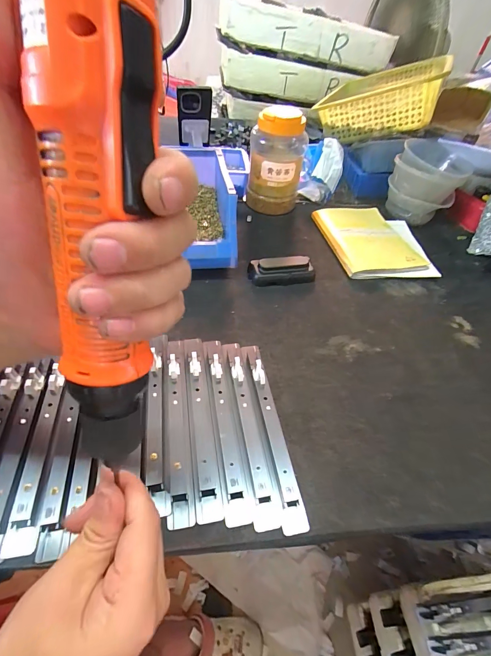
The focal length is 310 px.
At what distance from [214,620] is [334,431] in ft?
2.26

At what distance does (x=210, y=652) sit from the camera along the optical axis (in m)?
0.67

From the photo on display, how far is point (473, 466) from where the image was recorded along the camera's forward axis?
12.88 inches

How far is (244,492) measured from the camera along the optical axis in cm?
28.0

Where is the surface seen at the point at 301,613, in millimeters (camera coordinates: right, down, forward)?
(136, 693, 752)

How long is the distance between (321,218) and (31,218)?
22.34 inches

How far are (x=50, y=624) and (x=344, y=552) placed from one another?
90.9 centimetres

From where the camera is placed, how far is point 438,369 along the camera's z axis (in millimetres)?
415

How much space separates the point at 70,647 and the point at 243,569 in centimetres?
80.9

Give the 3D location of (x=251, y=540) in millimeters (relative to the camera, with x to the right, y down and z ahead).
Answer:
(5, 183, 267)

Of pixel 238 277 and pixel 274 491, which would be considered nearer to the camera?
pixel 274 491

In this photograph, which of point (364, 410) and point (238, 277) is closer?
point (364, 410)

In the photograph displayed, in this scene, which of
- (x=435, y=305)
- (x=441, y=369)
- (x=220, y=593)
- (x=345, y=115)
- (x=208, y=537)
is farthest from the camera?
(x=220, y=593)

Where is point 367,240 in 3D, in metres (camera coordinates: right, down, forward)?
(0.228, -0.164, 0.579)

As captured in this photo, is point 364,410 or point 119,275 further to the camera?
point 364,410

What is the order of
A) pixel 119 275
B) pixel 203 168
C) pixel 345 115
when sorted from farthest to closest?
pixel 345 115 > pixel 203 168 > pixel 119 275

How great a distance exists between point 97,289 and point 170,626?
900mm

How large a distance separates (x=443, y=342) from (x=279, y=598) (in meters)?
0.75

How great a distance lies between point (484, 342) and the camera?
1.445 ft

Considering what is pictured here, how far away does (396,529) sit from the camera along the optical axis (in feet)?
0.92

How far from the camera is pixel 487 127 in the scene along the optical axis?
880 millimetres

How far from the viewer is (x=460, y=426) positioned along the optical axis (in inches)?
14.15

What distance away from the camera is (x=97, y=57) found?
0.10 metres
